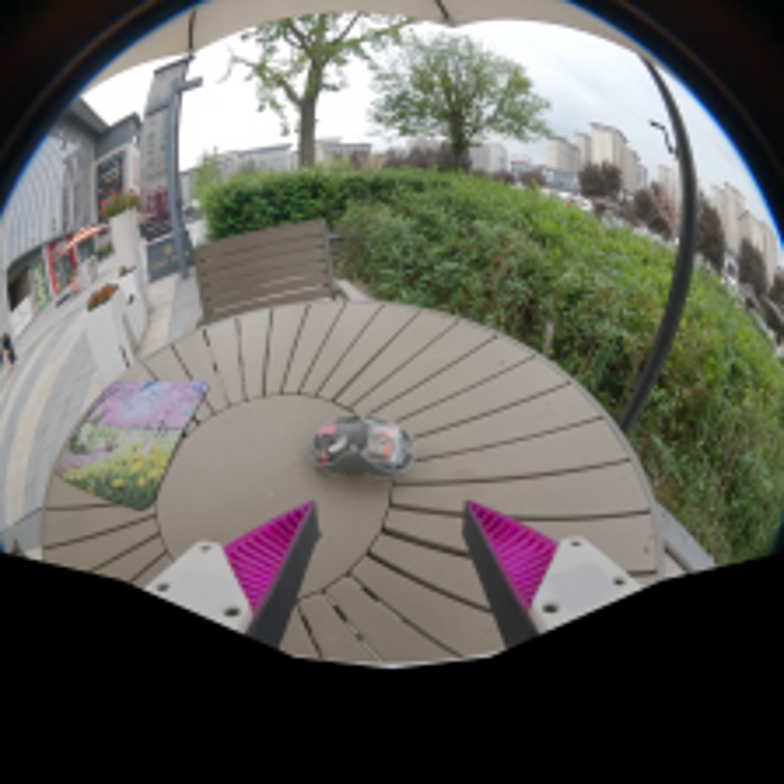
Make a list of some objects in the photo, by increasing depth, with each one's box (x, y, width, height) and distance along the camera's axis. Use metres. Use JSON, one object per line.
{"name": "brown slatted chair", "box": [196, 220, 147, 106], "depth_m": 0.982}
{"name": "green tree", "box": [192, 147, 28, 59], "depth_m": 3.279}

